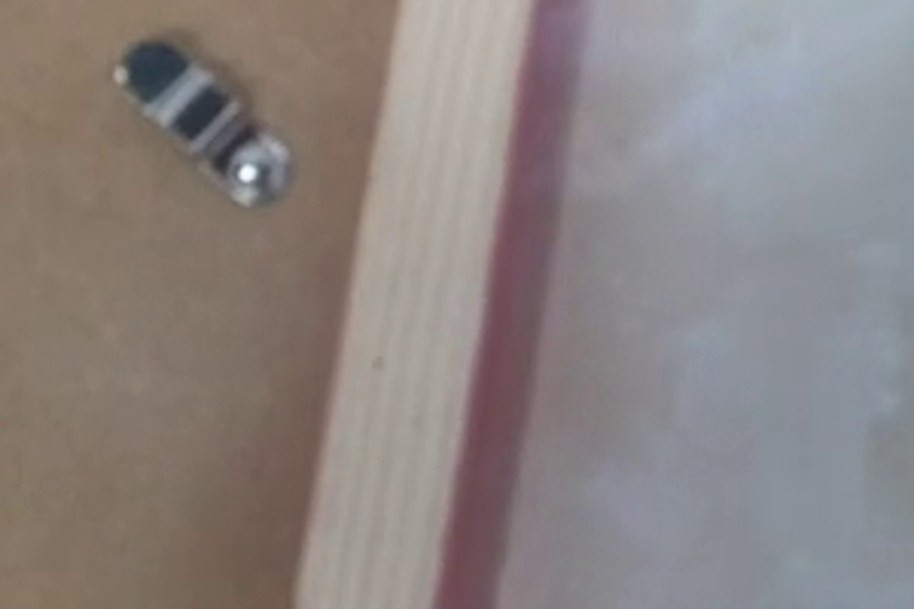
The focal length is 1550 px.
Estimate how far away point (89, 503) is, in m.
0.169
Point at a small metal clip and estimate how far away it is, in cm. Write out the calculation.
Location: (162, 80)
Endpoints: (132, 50), (282, 194)
Size in pixels = sqrt((282 - 132)**2 + (194 - 50)**2) = 208 px
Actual size ~ 2.4 cm
Distance from the camera = focal length * actual size / size in pixels = 1550 * 2.4 / 208 = 17.9 cm
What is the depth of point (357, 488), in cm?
15.6
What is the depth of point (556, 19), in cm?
18.2
